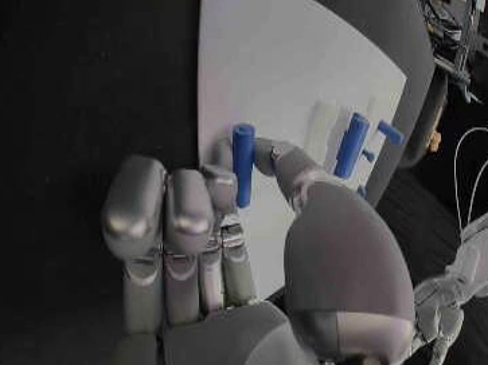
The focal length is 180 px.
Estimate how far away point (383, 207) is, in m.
1.402
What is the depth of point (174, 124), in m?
0.101
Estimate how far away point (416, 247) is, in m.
1.132
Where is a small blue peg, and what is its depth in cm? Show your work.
Location: (244, 165)
Opposite edges: (244, 124), (244, 208)
Size in the image = 208 − 124 = 84 px
Actual size ≈ 5.6 cm
Depth = focal length × actual size / size in the image = 180 × 5.6 / 84 = 12.0 cm
